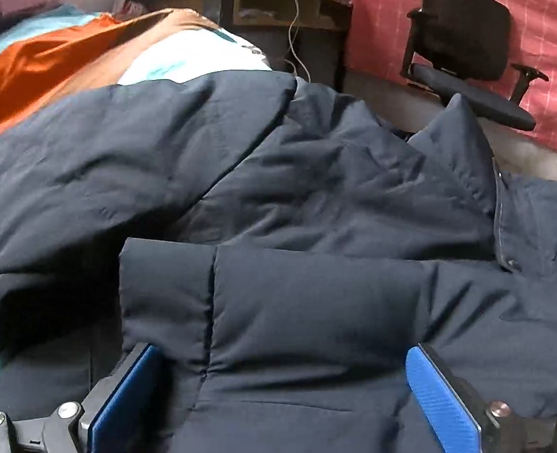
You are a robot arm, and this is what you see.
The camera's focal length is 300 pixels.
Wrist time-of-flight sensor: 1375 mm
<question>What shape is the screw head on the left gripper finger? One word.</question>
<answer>Round</answer>
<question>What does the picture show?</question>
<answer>A dark garment lies spread out in front of two blue-padded gripper fingers, with colorful fabric and an office chair in the background.</answer>
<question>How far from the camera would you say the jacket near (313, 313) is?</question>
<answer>10.6 centimetres</answer>
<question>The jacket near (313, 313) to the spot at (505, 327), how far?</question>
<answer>10.3 centimetres</answer>
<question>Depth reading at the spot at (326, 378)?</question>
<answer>10.2 centimetres</answer>
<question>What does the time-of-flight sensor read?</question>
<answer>The time-of-flight sensor reads 1375 mm.</answer>
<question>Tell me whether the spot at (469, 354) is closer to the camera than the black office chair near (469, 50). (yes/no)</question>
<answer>yes</answer>
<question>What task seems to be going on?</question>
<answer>The gripper seems to be handling or folding a dark garment.</answer>
